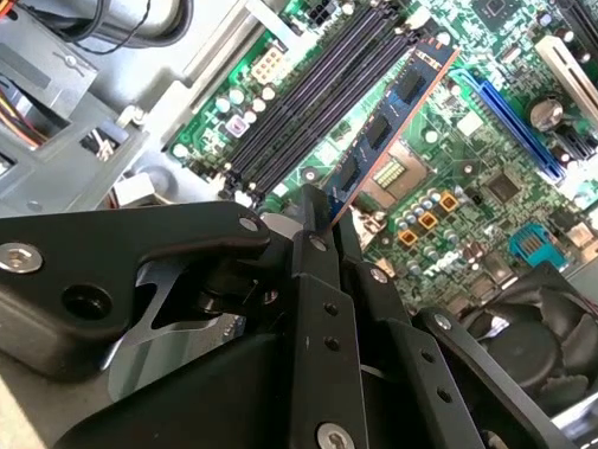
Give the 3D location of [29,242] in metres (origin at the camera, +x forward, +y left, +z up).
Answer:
(0.074, 0.043, -0.003)

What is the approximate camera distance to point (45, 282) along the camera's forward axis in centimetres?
6.8

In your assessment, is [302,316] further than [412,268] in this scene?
No

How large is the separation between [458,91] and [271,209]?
14.0 centimetres

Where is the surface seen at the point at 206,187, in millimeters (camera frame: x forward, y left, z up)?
(322, 63, 25)

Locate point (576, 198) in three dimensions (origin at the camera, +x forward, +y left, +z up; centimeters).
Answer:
(32.4, -19.4, 1.8)

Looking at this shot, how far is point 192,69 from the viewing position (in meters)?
0.288

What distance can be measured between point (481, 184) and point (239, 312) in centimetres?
25.4

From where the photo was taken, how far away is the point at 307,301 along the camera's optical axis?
0.091 meters

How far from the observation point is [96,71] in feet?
0.767

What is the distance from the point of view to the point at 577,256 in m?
0.312

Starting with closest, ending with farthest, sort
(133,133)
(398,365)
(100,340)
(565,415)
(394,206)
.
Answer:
(100,340) < (398,365) < (565,415) < (133,133) < (394,206)

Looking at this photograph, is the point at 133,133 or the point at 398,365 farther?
the point at 133,133

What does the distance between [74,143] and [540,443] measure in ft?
0.778

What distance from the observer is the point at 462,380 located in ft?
0.340

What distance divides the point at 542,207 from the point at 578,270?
5.0cm

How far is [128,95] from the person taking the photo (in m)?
0.293

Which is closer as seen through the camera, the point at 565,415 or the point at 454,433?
the point at 454,433

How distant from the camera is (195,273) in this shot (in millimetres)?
104

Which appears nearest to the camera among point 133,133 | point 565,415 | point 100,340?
point 100,340

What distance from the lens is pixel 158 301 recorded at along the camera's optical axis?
0.096m

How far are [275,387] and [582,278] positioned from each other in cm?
29.2

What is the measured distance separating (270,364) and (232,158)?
0.228 meters
